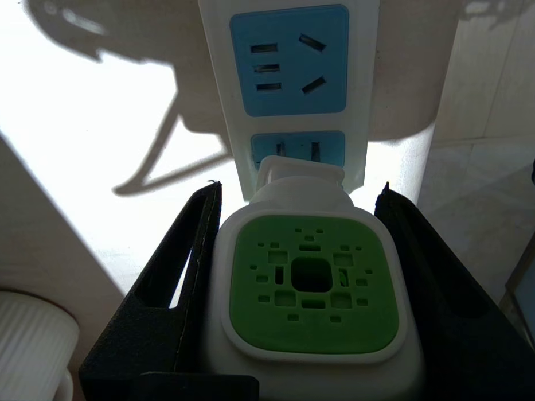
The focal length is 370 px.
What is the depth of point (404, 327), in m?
0.08
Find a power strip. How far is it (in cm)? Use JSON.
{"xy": [291, 46], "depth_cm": 11.1}
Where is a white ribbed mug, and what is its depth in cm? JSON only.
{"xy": [0, 353], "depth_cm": 26.4}
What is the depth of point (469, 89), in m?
0.94
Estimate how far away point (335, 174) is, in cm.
12.0
